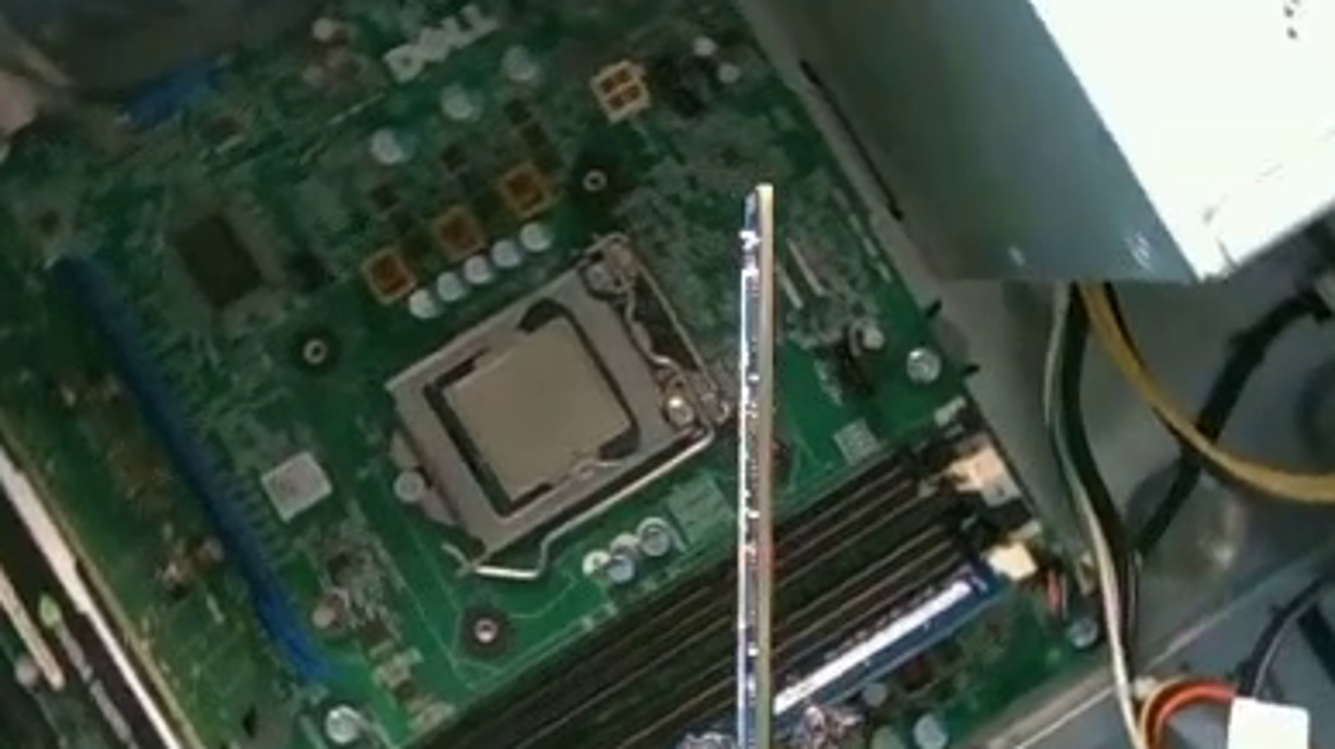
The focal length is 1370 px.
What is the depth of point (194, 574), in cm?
27.8
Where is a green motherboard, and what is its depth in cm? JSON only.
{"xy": [343, 336], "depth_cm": 31.5}
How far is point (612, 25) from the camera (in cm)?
31.9
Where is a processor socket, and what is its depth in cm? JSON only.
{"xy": [574, 395], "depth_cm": 31.1}
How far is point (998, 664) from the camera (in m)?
0.321
